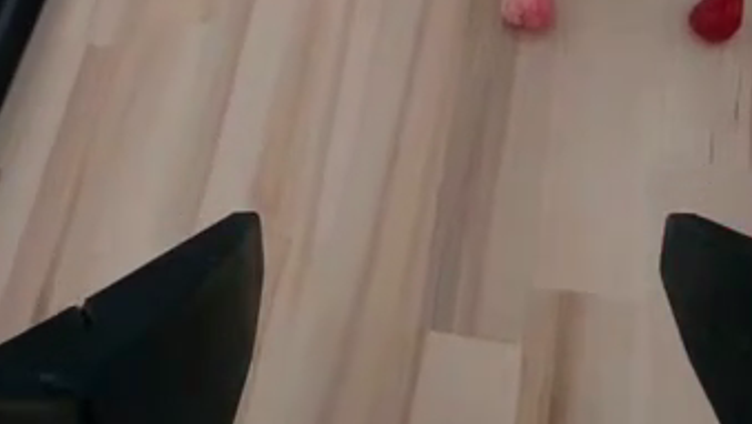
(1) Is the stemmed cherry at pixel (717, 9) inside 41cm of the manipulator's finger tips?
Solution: yes
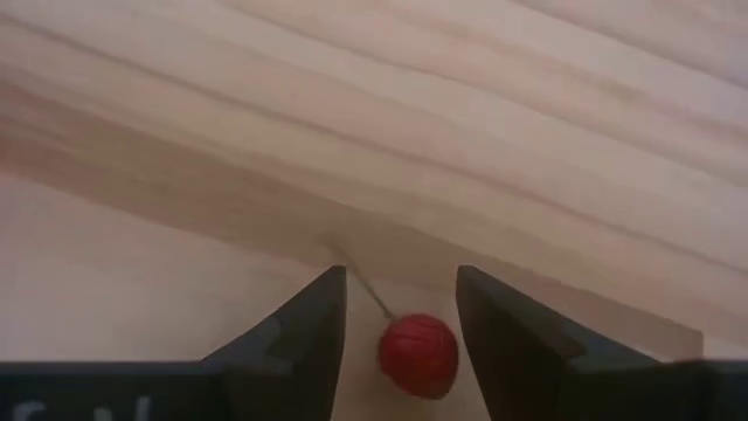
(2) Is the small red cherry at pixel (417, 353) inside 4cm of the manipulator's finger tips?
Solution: yes
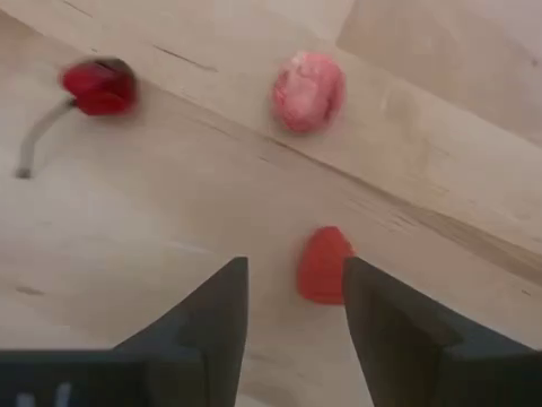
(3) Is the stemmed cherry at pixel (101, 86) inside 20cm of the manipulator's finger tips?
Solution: yes
